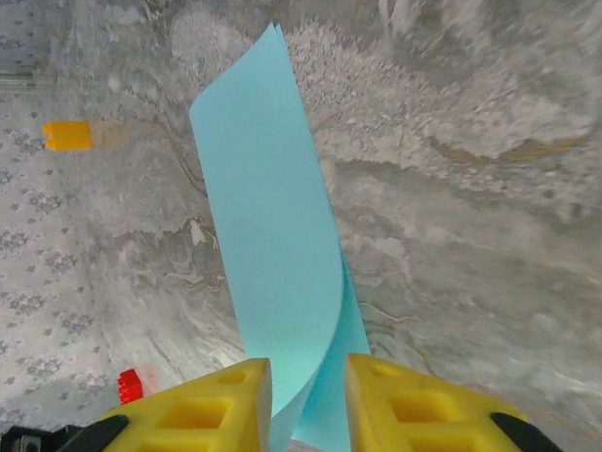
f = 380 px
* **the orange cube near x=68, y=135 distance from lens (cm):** 43.6
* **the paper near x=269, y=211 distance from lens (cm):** 18.8
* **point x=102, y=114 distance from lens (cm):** 39.1
